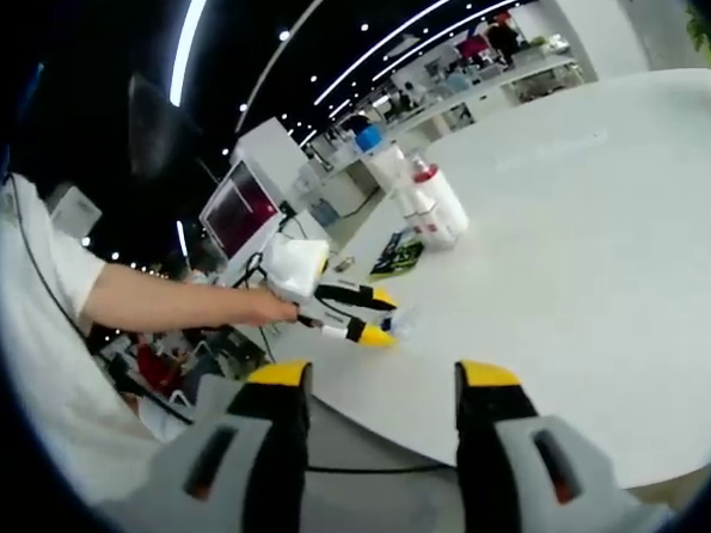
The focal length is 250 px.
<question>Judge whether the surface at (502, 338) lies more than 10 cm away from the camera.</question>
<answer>Yes.</answer>
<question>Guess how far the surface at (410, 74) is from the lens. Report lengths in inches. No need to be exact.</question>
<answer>Approximately 155 in.</answer>
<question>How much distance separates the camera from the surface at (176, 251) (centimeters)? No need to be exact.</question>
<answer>Approximately 403 cm.</answer>
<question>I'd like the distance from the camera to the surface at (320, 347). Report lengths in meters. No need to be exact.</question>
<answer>Approximately 0.44 m.</answer>
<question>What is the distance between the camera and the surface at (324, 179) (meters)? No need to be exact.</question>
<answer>Approximately 3.76 m.</answer>
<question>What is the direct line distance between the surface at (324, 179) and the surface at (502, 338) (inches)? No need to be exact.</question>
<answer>Approximately 153 in.</answer>
